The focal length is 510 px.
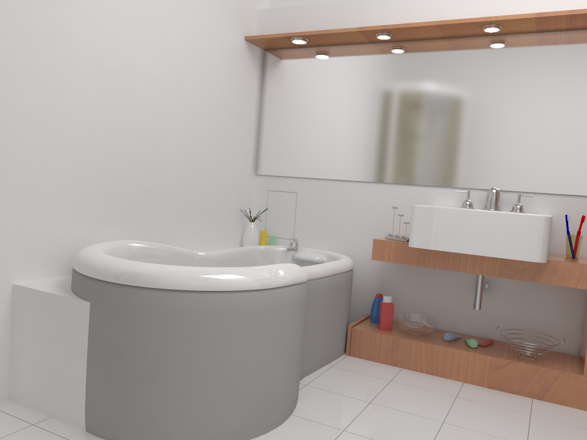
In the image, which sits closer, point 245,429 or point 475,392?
point 245,429

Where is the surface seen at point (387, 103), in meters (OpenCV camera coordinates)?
(0.60, -0.74, 3.22)

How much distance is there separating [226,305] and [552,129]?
210 cm

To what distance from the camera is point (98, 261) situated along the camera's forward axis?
1.89m

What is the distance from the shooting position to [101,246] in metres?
2.23

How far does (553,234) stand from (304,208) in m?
1.55

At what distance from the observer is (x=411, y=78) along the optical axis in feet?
10.3

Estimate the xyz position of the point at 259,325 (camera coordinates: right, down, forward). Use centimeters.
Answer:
(-13, 40, 191)

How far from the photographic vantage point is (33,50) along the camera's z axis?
2072 mm

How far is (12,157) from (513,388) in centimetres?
257

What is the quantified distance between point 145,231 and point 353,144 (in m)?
1.44

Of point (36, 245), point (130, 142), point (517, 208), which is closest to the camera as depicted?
point (36, 245)

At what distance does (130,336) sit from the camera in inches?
71.0

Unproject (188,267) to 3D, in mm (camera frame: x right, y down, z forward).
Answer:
(-380, 173, 1835)

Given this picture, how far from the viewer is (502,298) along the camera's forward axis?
9.67 ft

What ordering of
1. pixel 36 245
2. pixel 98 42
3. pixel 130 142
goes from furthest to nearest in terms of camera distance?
pixel 130 142 → pixel 98 42 → pixel 36 245

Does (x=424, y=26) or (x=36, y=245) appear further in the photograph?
(x=424, y=26)

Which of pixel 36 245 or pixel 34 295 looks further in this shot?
pixel 36 245

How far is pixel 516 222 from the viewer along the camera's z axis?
7.88 feet

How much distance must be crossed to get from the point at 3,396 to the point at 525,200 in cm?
276

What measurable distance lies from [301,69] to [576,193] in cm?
188

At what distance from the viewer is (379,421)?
2.18 meters

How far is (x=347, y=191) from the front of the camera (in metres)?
3.37
